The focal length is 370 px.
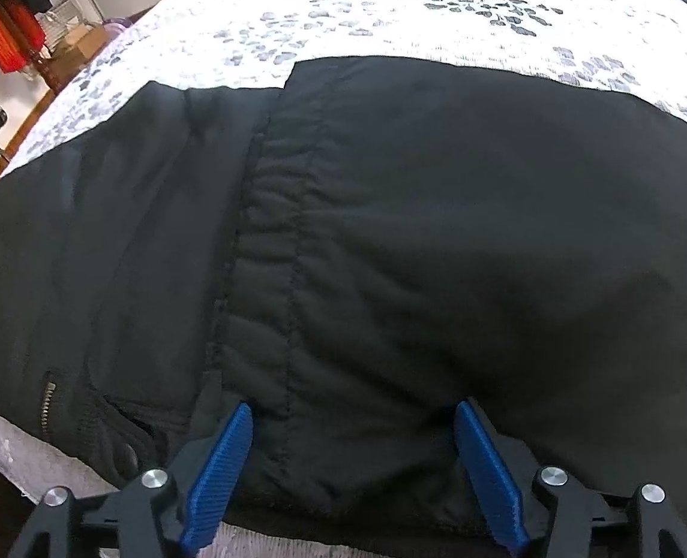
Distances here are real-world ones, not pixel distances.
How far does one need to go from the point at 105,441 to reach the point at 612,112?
0.822 ft

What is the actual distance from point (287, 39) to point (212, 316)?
29.3cm

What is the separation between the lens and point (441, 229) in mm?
108

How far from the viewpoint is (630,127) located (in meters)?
0.109

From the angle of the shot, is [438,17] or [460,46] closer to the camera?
[460,46]

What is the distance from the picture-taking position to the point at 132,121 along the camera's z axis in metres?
0.188

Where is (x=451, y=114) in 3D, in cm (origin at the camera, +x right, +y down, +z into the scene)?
(3.9, -6.2, 12.3)

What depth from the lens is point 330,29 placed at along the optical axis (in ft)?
0.959

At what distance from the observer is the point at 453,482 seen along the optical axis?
0.092 metres

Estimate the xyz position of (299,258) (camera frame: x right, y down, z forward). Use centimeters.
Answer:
(-1.4, -0.7, 11.7)

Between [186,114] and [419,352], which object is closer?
[419,352]

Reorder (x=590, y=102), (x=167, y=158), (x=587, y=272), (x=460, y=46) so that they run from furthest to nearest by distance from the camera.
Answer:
(x=460, y=46) > (x=167, y=158) > (x=590, y=102) > (x=587, y=272)

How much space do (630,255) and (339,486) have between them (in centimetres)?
11.6

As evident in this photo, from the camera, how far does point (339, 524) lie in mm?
97

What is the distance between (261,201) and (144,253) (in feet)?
0.213

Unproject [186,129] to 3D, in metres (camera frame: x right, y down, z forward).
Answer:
(-0.087, -0.084, 0.179)

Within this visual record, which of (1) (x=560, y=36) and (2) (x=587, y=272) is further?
(1) (x=560, y=36)

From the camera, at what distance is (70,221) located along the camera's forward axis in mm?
172

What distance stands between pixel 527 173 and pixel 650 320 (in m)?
0.063

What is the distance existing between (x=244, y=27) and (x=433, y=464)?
43.7 centimetres

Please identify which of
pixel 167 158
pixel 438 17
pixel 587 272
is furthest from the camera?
pixel 438 17

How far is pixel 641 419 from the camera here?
7.9 centimetres

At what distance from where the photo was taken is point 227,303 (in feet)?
0.404
